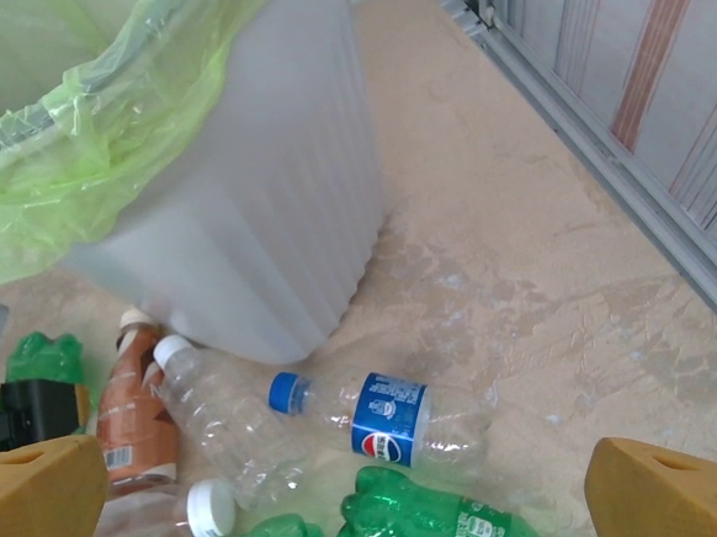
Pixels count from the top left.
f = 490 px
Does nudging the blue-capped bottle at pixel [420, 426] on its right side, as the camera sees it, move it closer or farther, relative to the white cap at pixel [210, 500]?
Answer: closer
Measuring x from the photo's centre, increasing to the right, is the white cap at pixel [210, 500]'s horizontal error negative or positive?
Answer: negative
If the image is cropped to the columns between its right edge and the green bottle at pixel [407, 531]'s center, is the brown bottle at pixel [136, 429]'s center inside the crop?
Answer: no
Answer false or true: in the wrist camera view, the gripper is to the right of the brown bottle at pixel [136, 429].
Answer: true
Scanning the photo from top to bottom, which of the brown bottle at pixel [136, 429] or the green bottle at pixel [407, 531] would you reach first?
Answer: the brown bottle
